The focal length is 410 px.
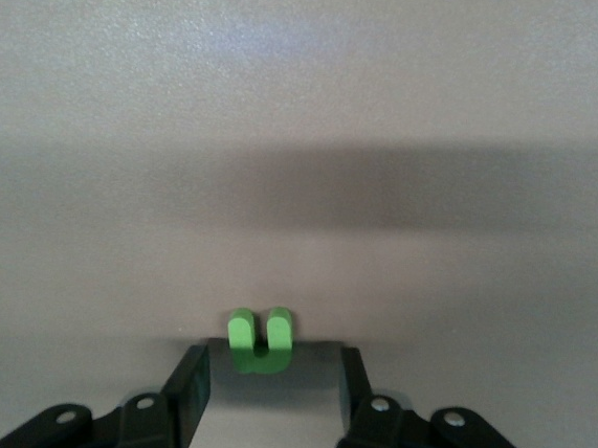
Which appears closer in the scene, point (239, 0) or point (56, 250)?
point (239, 0)

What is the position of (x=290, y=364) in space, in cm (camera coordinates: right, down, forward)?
(-0.3, 5.6, 16.2)

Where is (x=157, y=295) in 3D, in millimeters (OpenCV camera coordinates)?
(-54, 28, 156)

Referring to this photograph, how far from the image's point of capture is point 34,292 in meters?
0.158

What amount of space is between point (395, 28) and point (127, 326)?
0.146 m

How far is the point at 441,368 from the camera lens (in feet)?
0.521

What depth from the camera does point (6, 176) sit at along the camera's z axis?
0.146m

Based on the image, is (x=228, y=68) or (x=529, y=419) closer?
(x=228, y=68)

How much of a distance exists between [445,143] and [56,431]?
5.53 inches

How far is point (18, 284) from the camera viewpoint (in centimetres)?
15.7

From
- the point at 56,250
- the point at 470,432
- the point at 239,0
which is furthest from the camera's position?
the point at 56,250

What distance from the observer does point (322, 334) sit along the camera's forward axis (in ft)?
0.515

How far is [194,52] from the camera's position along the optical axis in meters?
0.132

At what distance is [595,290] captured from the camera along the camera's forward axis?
14.7cm

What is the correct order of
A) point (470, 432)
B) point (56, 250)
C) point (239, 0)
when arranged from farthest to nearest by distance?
point (56, 250) → point (239, 0) → point (470, 432)

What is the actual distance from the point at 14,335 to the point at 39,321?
13 millimetres

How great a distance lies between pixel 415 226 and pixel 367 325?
42mm

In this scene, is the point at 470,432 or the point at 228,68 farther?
the point at 228,68

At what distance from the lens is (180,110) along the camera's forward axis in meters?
0.137

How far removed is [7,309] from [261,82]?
13.4 centimetres

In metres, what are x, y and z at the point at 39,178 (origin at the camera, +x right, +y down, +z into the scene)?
(-0.094, -0.016, 0.146)

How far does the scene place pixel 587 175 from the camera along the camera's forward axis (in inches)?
5.36
